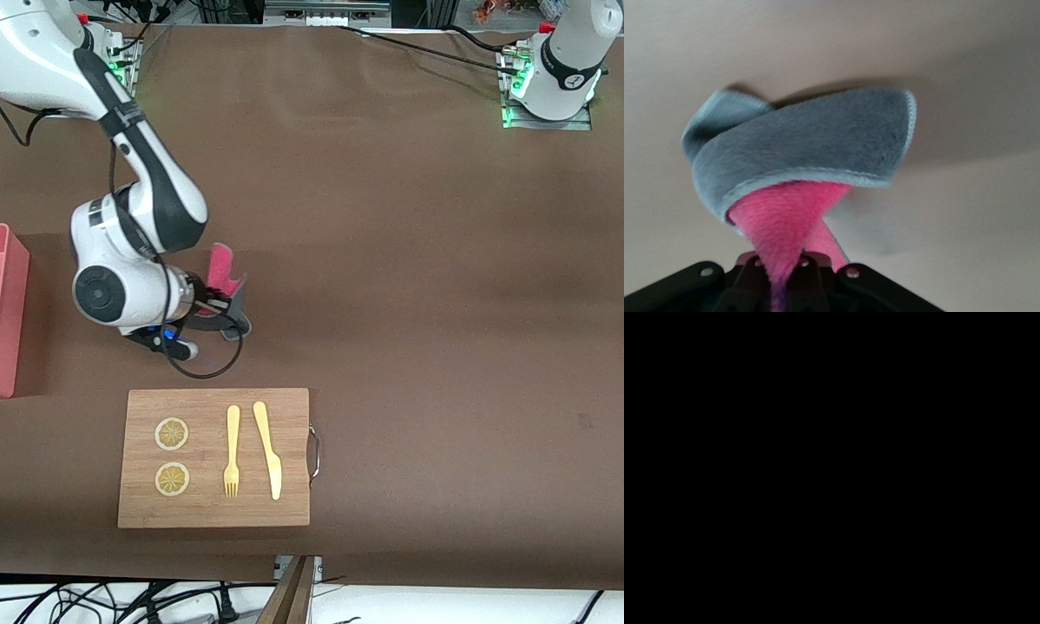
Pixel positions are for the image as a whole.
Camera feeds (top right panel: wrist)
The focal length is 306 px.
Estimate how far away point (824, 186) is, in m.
0.15
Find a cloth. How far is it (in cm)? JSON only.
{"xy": [801, 167], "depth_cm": 15.1}
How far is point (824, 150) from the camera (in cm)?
15.7
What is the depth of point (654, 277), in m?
0.28
